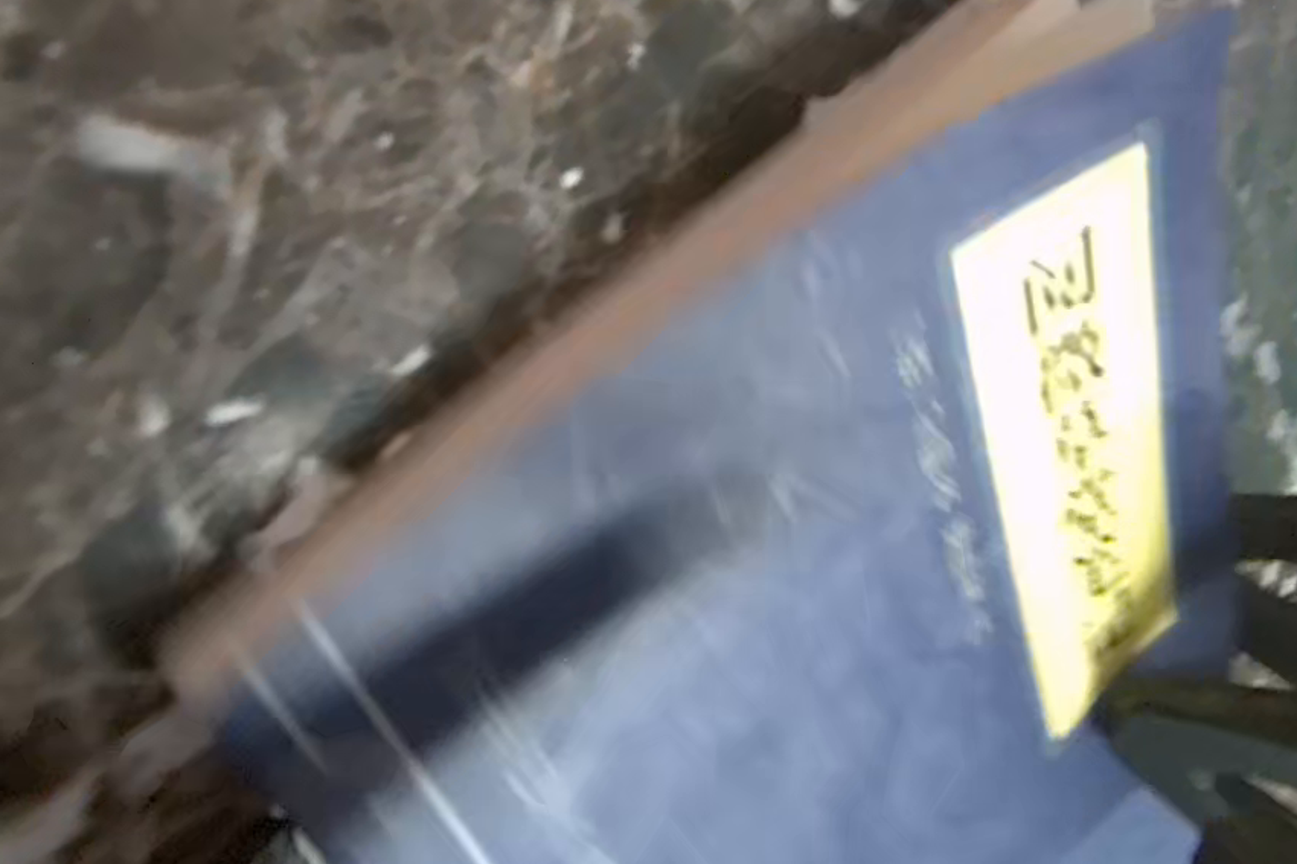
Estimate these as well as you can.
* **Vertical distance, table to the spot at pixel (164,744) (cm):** 0
